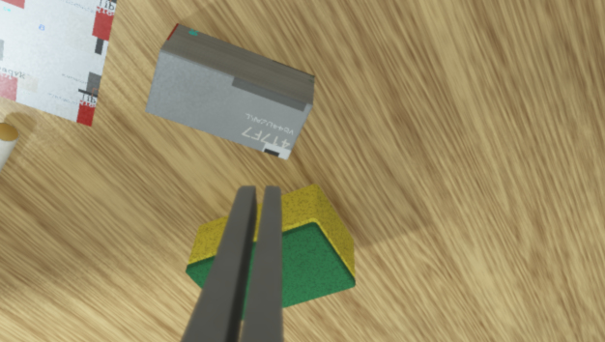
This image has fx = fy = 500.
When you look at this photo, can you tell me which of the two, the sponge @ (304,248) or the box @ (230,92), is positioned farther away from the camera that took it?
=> the sponge
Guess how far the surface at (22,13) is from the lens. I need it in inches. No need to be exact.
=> 10 in
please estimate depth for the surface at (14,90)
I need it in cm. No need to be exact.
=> 28 cm
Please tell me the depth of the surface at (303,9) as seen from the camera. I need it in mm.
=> 242 mm
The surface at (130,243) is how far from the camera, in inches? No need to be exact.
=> 14 in
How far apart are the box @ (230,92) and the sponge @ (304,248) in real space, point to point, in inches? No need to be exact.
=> 4 in
